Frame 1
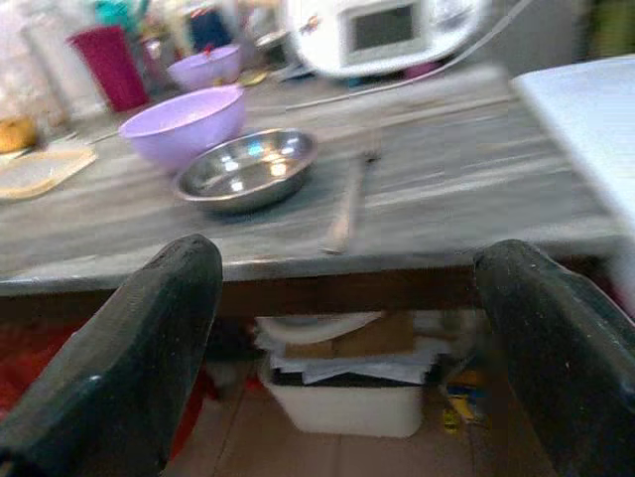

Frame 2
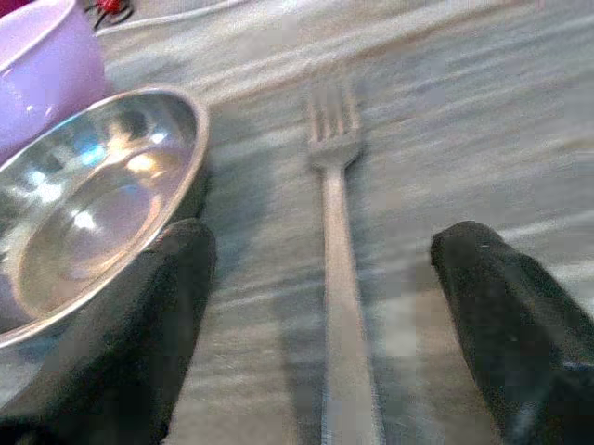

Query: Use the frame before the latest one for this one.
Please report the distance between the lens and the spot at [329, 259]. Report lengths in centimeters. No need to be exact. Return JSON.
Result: {"value_cm": 26}
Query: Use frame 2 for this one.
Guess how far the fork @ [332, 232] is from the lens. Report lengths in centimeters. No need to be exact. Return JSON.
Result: {"value_cm": 12}
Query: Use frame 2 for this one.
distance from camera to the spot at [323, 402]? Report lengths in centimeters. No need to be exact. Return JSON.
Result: {"value_cm": 10}
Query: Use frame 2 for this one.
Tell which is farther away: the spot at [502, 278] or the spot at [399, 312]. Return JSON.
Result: {"value": "spot at [399, 312]"}
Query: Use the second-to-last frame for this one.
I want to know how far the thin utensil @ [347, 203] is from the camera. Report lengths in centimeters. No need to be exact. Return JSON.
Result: {"value_cm": 31}
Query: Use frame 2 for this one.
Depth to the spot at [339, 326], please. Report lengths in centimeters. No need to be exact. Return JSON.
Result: {"value_cm": 10}
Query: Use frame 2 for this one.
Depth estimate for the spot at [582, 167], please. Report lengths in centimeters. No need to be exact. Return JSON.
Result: {"value_cm": 11}
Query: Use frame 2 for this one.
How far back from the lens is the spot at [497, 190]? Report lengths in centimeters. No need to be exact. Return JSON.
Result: {"value_cm": 12}
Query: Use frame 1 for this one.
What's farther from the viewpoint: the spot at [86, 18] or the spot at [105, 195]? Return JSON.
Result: {"value": "spot at [86, 18]"}
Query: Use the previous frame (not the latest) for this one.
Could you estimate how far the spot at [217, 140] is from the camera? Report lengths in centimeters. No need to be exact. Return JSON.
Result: {"value_cm": 41}
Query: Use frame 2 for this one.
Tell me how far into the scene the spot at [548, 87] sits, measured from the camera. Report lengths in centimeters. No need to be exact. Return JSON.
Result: {"value_cm": 13}
